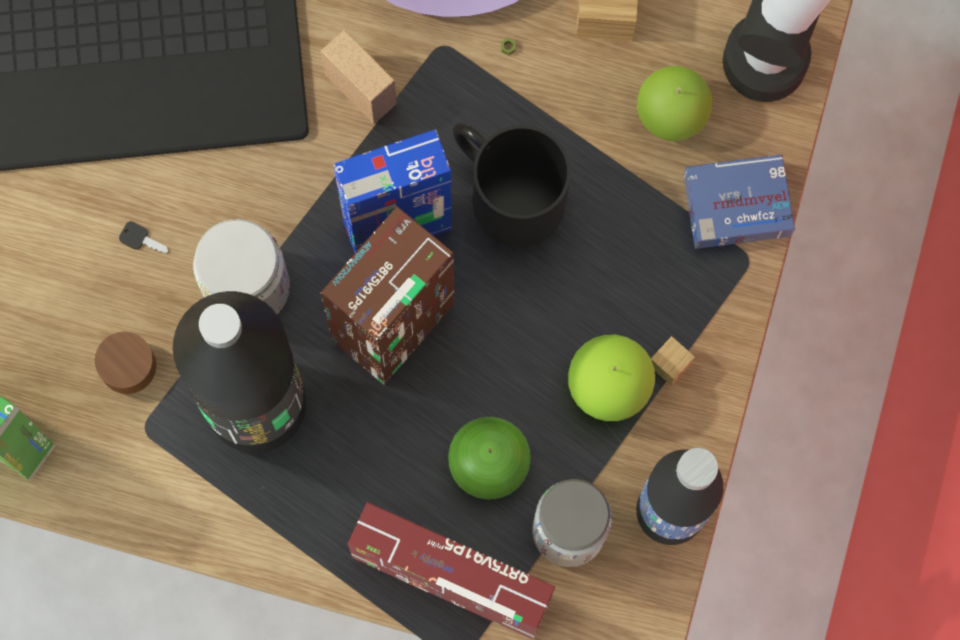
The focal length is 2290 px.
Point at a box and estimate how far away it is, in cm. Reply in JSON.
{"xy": [394, 185], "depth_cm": 184.5}
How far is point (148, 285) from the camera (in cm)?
201.3
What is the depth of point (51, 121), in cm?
203.4
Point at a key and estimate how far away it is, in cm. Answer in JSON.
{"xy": [139, 237], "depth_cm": 201.9}
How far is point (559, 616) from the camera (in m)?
1.951
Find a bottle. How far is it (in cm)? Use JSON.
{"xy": [680, 496], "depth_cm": 179.8}
